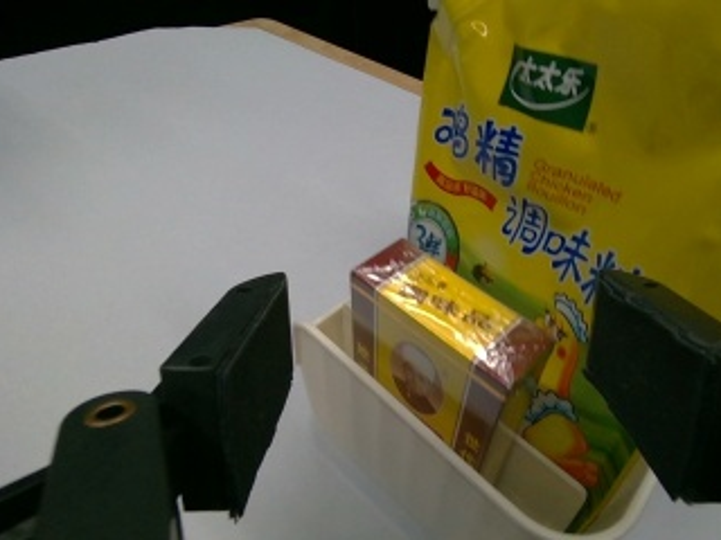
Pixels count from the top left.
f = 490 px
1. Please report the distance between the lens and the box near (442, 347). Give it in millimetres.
146 millimeters
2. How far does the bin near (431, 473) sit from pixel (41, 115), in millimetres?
484 millimeters
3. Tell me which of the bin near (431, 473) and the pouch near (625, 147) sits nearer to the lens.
The pouch
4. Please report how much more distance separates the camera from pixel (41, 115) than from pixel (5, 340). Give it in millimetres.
183 millimeters
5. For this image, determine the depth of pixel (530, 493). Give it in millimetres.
180 millimeters
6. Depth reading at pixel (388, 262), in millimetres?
165 millimeters
